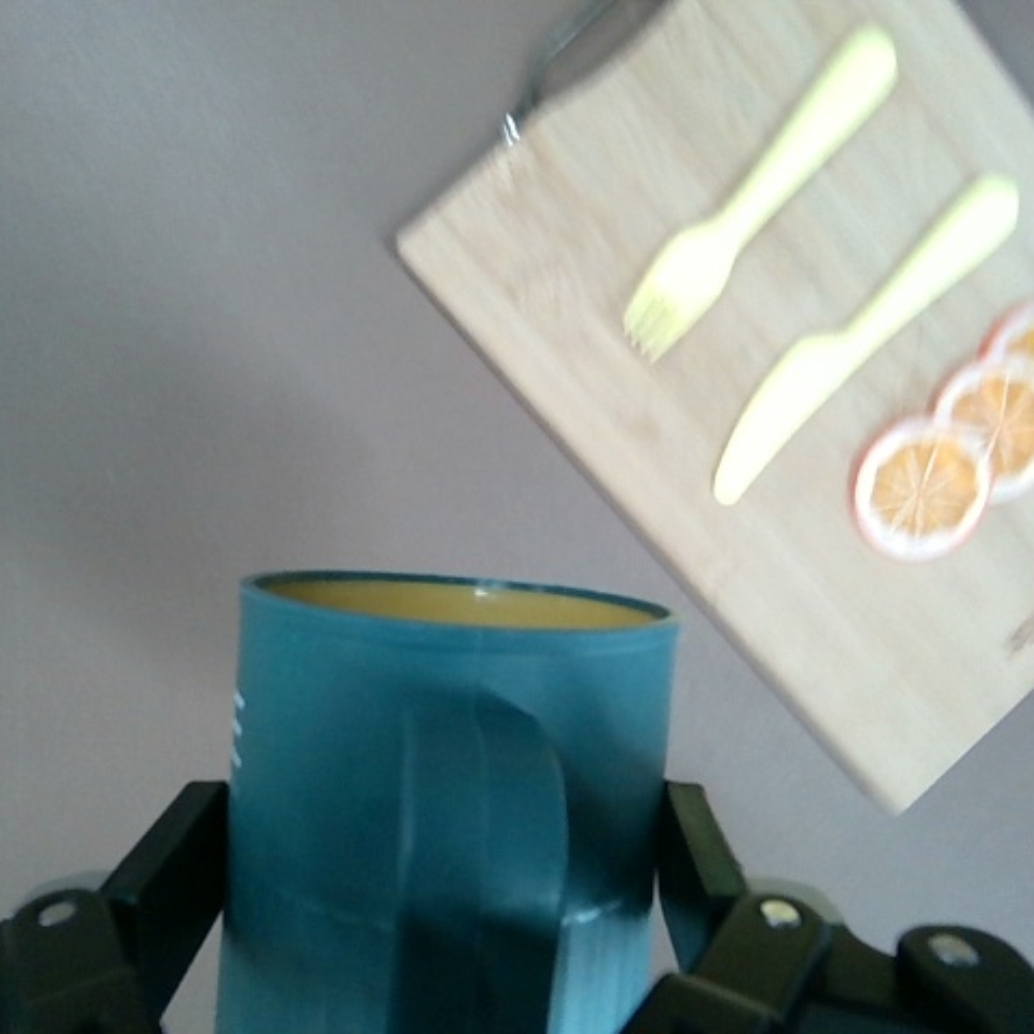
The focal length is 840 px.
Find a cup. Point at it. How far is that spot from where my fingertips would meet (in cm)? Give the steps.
Where the fingertips would meet: pixel (443, 841), depth ≈ 16.4 cm
Cup: pixel (449, 759), depth ≈ 9.6 cm
Ahead = object depth - fingertip depth = 9.6 - 16.4 = -6.8 cm
Right of the fingertips ≈ 0.5 cm
Down from the fingertips ≈ -3.5 cm
Total distance = sqrt(ahead^2 + right^2 + down^2) = sqrt((-6.8)^2 + 0.5^2 + (-3.5)^2) = 7.7 cm
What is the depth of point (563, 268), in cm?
32.7
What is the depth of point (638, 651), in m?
0.129
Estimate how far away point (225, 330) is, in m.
0.330
